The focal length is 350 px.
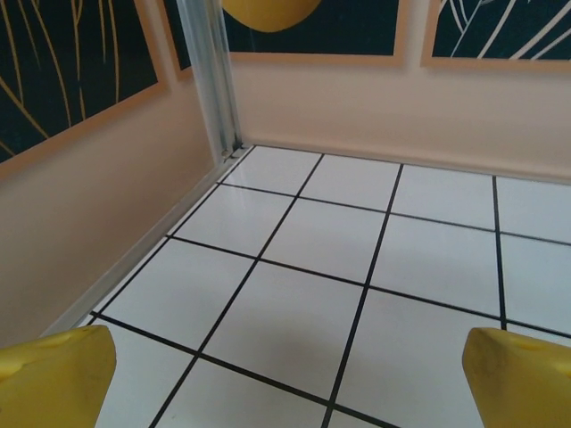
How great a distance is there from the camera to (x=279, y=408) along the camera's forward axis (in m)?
0.219

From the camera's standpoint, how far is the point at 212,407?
22.3 cm

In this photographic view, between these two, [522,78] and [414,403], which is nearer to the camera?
[414,403]

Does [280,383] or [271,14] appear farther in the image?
[271,14]

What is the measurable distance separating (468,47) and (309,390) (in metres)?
0.369

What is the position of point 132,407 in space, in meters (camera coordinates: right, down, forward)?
(-0.098, 0.124, 0.227)

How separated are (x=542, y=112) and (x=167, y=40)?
1.417 ft

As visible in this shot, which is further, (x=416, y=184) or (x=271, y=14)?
(x=271, y=14)

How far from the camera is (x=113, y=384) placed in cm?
24.0

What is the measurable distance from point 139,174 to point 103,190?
5.1 centimetres

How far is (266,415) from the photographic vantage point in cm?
21.7

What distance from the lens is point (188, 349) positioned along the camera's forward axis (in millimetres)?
257

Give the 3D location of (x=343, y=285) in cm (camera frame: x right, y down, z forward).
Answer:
(4.9, 5.8, 29.1)

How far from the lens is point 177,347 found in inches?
10.21

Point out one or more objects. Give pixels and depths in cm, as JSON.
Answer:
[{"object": "metal post", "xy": [212, 76], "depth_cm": 48.1}]

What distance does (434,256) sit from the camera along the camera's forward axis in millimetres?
307

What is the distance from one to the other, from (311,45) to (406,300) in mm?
322

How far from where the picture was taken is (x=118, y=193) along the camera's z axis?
1.249ft
